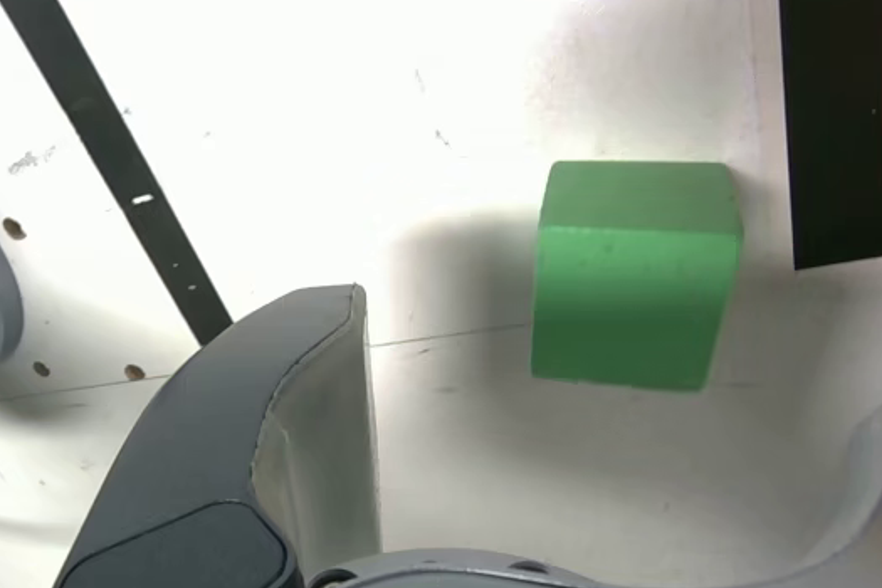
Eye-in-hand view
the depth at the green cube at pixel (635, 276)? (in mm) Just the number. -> 136
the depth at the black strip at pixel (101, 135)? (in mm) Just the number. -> 206
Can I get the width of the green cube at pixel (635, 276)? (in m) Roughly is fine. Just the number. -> 0.04
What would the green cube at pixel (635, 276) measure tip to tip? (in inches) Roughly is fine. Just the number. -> 2
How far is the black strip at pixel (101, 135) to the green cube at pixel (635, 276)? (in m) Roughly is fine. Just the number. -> 0.16
